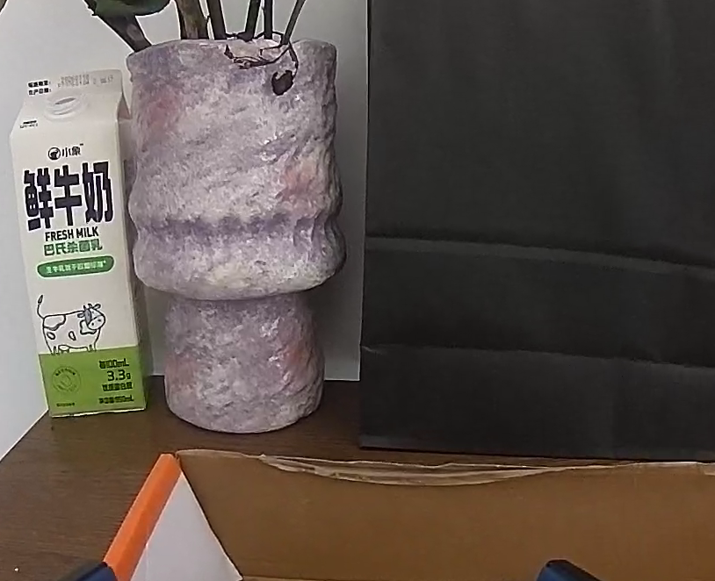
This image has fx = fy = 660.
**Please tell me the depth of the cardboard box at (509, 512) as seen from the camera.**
roughly 24.9 centimetres

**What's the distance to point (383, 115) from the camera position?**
roughly 35.2 centimetres

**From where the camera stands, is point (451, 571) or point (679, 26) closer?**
point (451, 571)

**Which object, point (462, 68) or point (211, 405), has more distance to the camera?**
point (211, 405)

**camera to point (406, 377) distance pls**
roughly 38.4 centimetres

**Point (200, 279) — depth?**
roughly 36.1 centimetres

